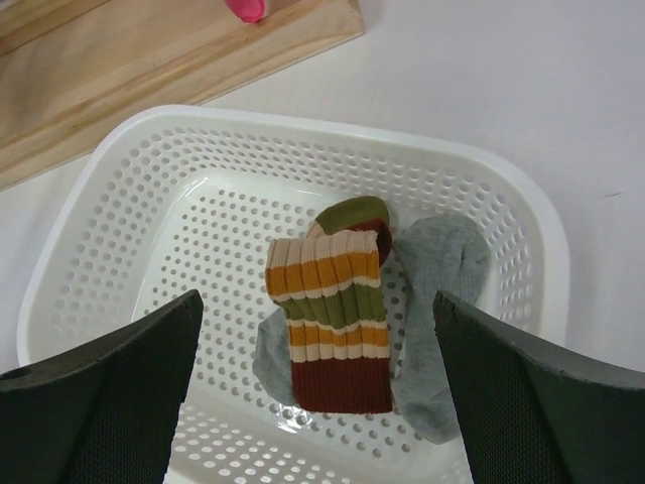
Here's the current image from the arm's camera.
Input: How far is the spot at pixel x=393, y=163 from where the picture was taken?
Output: 267 millimeters
Input: From this vantage point, how far off is the spot at pixel x=42, y=298?
Output: 302 millimeters
Input: Need the camera-distance difference: the spot at pixel x=555, y=111 minus the spot at pixel x=593, y=461.
Output: 246 millimeters
